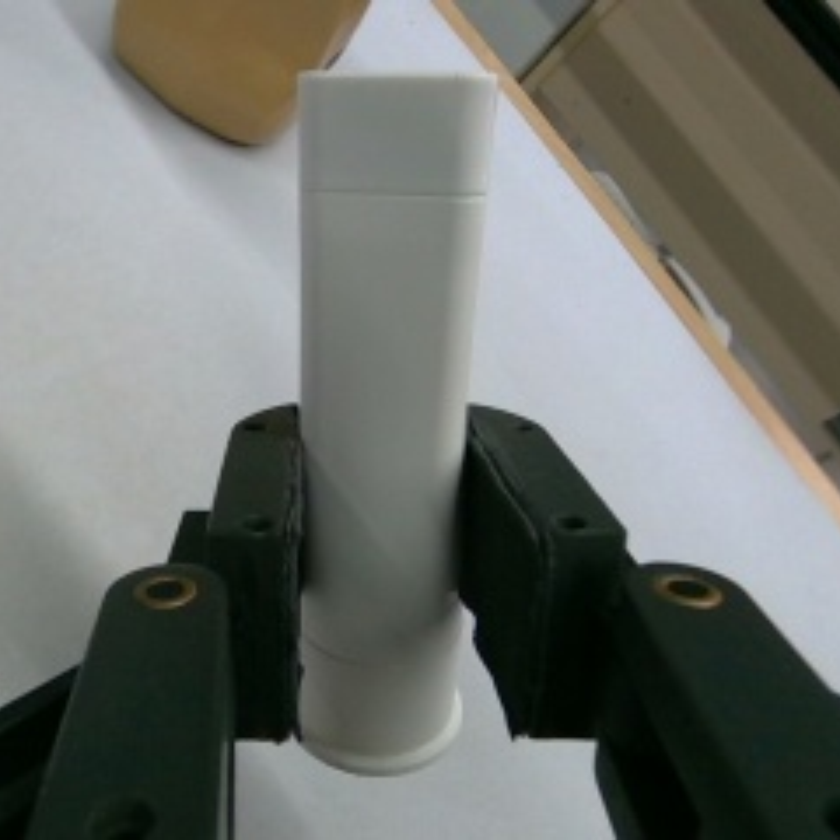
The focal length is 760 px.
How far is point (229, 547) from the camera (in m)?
0.073
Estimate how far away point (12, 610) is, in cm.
13.5
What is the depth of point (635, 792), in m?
0.067
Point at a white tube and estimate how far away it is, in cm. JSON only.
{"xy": [390, 351], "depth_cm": 8.2}
